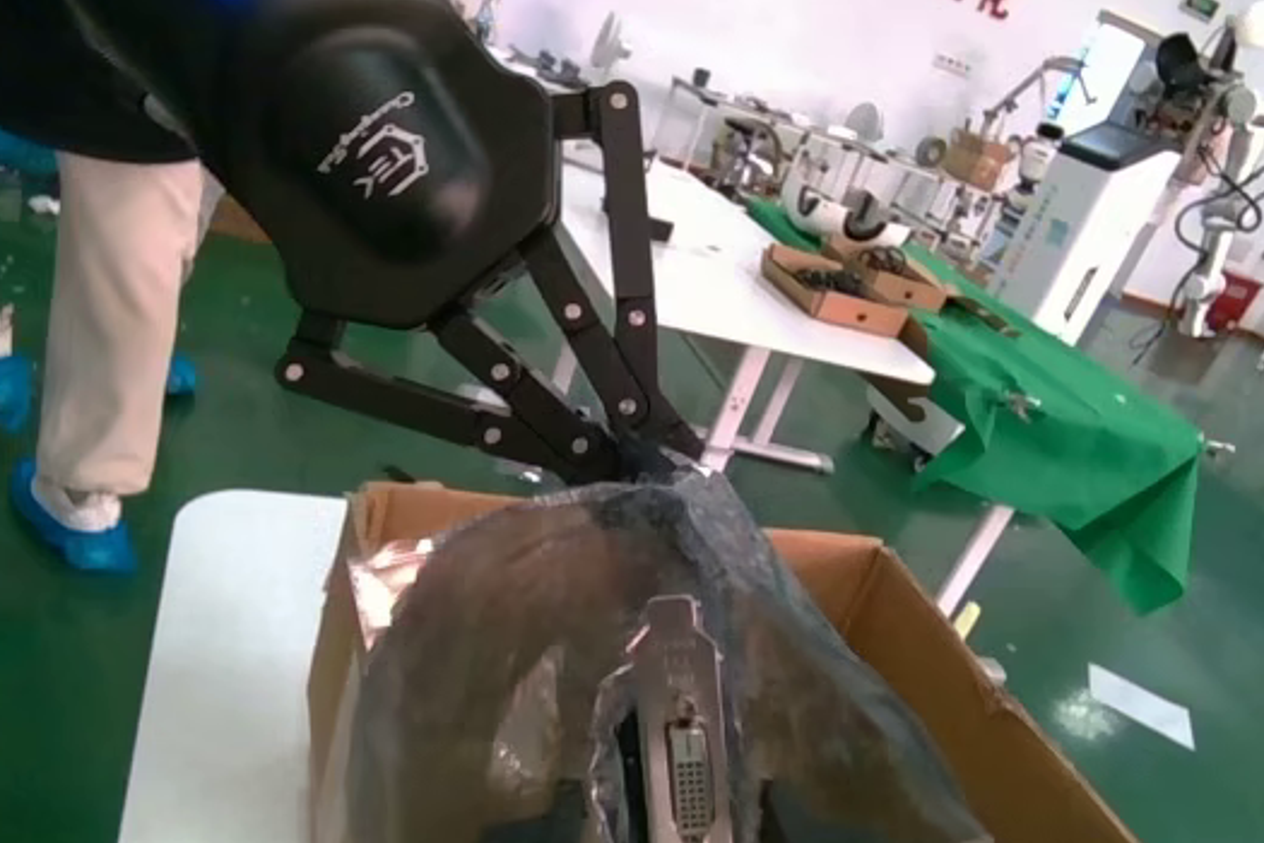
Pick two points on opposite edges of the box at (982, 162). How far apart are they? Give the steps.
True size ≈ 34.8 cm
Endpoints: (946, 150), (1002, 170)
Size in the image = √((1002 − 946)² + (170 − 150)²) = 59 px
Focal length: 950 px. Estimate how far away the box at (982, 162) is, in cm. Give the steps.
Depth = focal length × true size / size in the image = 950 × 34.8 / 59 = 560.3 cm
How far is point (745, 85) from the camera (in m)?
6.024
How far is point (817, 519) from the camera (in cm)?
265.1
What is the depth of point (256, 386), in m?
2.303
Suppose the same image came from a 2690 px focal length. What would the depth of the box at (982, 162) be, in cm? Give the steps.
Depth = focal length × true size / size in the image = 2690 × 34.8 / 59 = 1586.6 cm
